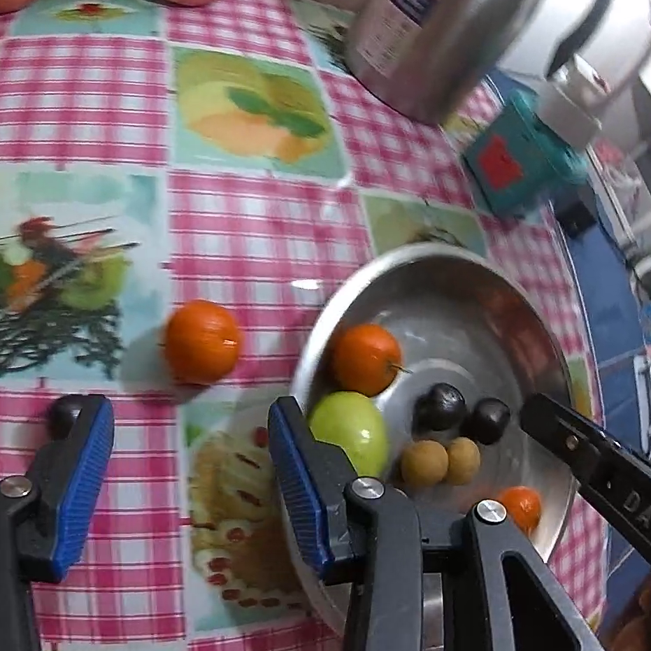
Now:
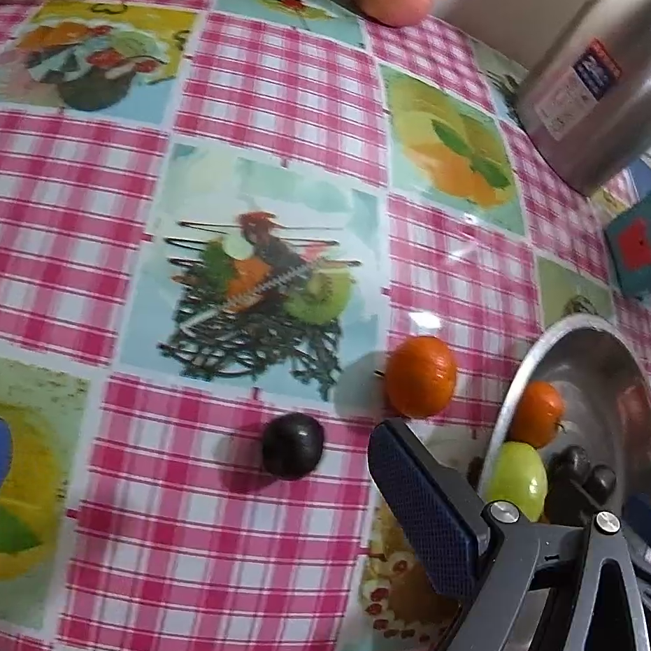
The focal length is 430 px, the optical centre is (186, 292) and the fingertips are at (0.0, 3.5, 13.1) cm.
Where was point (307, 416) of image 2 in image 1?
[85, 396]
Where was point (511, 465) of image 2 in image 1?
[332, 417]
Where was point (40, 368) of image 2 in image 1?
out of view
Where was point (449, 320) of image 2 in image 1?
[246, 281]
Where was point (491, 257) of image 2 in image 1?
[300, 208]
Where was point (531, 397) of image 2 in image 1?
[350, 342]
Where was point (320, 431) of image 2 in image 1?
[104, 408]
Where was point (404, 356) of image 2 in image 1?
[172, 324]
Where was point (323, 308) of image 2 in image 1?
[98, 294]
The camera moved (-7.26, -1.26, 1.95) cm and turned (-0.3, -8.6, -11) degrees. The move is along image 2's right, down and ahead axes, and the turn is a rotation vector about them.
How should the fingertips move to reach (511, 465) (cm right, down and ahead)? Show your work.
Same point in image 1: (332, 417)
Lens distortion: too large to triangulate
Depth by eye ≈ 14.3 cm
Right of the camera ≈ 14.8 cm
Down from the camera ≈ 7.9 cm
From the fingertips = (right, down, depth) − fingertips = (14.8, 7.9, 14.3) − (0.0, 3.5, 13.1) = (14.8, 4.4, 1.2) cm
If I closed now, would that point be between the fingertips? no
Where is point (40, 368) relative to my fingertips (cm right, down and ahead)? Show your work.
Same point in image 1: out of view, so can't triangulate
Depth by eye ≈ 16.9 cm
Right of the camera ≈ -6.1 cm
Down from the camera ≈ 3.1 cm
From the fingertips = (right, down, depth) − fingertips = (-6.1, 3.1, 16.9) − (0.0, 3.5, 13.1) = (-6.1, -0.4, 3.8) cm
If I closed now, would that point be between the fingertips? no
